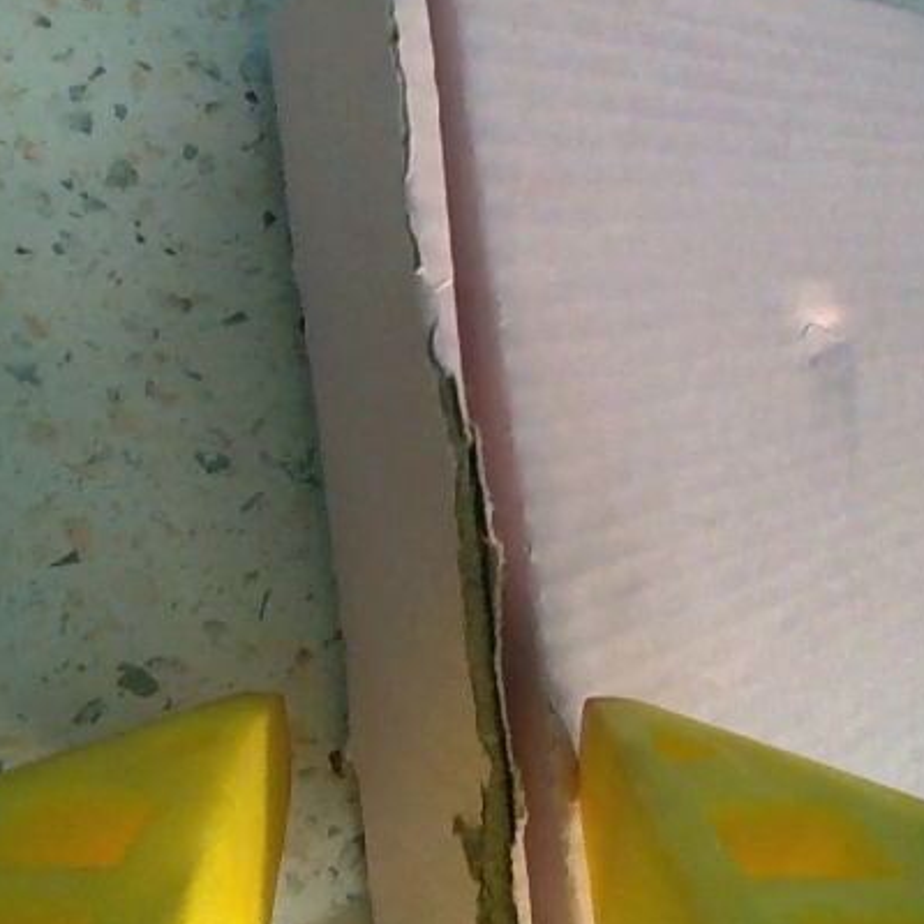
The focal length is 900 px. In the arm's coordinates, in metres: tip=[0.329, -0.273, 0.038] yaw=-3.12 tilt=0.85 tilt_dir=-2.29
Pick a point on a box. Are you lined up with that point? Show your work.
Box: at (768, 326)
Spot straight below the gripper: (432, 747)
Offset right in the image ≈ 0.054 m
Offset up in the image ≈ 0.050 m
Image right, in the arm's axes = (cos(yaw), sin(yaw)) = (cos(-3.12), sin(-3.12)) = (-1.000, -0.022)
Image up, in the arm's axes = (-sin(yaw), cos(yaw)) = (0.022, -1.000)
Move = offset right · image right + offset up · image up = 0.054 · (-1.000, -0.022) + 0.050 · (0.022, -1.000) = (-0.053, -0.051) m
Goal = tip + move = (0.329, -0.273) + (-0.053, -0.051) = (0.276, -0.324) m
Length of the move = √((-0.053)² + (-0.051)²) = 0.074 m
Lined up (within 0.02 m)? 0.074 ≥ 0.02, so no
